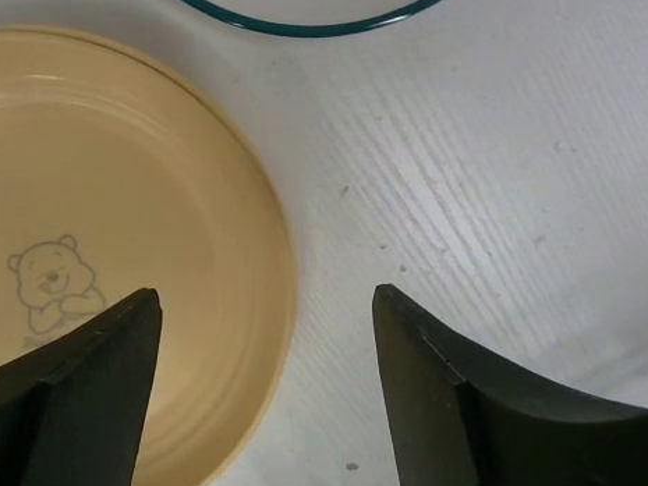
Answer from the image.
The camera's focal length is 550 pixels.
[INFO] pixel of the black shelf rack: Not in view.
